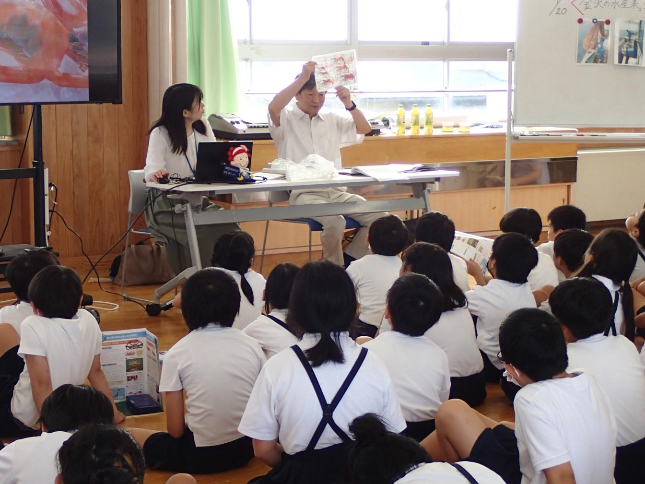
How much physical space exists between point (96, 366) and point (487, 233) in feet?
15.1

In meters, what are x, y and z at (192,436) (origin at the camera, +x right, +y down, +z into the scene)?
(-0.41, 0.62, 3.01)

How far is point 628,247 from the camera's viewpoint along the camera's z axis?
3.46 metres

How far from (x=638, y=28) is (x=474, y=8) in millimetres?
2225

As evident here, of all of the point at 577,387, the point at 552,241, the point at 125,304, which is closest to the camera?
the point at 577,387

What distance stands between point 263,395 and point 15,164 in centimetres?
404

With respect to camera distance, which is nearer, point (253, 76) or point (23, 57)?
point (23, 57)

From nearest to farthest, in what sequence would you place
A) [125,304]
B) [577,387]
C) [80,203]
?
1. [577,387]
2. [125,304]
3. [80,203]

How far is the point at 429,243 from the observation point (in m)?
3.64

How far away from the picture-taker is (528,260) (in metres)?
3.60

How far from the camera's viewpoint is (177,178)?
4.94 meters

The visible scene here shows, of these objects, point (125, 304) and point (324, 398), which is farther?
point (125, 304)

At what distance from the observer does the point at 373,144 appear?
680 centimetres

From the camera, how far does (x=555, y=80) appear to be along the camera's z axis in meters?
5.74

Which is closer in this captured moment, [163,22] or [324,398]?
[324,398]

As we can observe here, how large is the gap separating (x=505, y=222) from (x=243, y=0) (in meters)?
3.22

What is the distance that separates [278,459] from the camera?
258 centimetres

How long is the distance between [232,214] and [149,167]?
0.56m

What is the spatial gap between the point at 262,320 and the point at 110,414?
1.14 meters

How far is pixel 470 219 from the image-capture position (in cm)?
725

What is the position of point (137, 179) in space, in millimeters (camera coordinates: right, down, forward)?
(-1030, -346, 5361)

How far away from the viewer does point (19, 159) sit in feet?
19.7

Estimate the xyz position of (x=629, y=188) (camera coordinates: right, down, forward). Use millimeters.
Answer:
(2534, -442, 7930)
